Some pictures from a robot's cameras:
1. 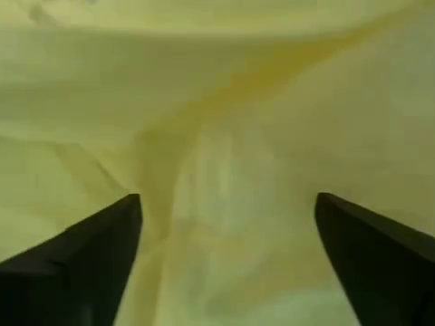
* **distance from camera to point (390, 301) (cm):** 7
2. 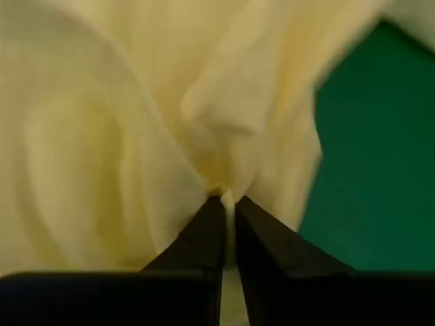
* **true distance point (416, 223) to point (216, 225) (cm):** 11
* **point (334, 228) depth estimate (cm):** 13
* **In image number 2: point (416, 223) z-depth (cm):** 14
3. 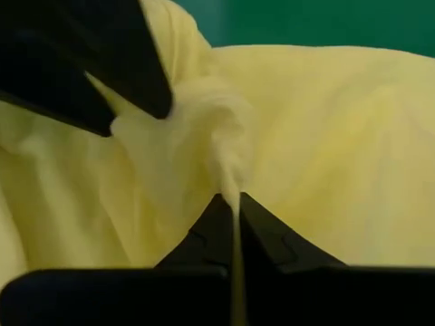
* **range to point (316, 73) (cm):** 17
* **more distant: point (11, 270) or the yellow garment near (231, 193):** point (11, 270)
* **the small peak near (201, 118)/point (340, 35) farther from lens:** point (340, 35)
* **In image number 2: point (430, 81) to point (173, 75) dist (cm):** 12
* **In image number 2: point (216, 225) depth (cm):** 8
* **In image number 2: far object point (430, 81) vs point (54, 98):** point (430, 81)
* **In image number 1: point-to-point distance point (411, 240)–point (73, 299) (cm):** 8
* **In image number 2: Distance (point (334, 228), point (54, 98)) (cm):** 13
